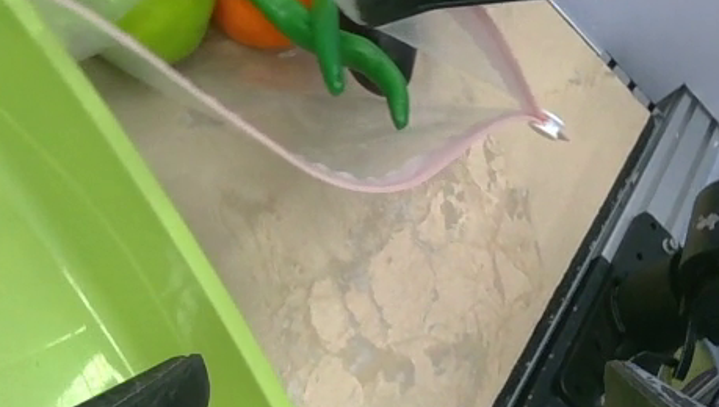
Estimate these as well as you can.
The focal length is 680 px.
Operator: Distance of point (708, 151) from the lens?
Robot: 64.1 centimeters
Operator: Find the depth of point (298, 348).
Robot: 37.2 centimeters
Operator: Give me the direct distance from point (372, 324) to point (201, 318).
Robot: 13.5 centimeters
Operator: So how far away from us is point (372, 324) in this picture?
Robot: 39.7 centimeters
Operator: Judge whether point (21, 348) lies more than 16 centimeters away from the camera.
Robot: Yep
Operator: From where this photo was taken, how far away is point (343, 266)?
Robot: 40.6 centimeters
